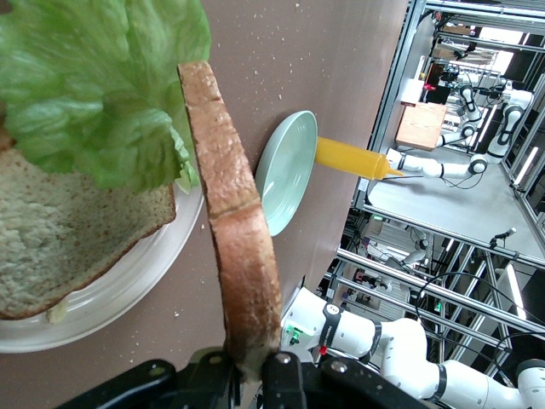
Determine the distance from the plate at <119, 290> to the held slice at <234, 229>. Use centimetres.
Roughly 19.6 centimetres
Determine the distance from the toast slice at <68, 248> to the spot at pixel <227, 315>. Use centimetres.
Roughly 14.1 centimetres
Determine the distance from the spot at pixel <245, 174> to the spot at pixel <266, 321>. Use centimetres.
Roughly 4.7 centimetres
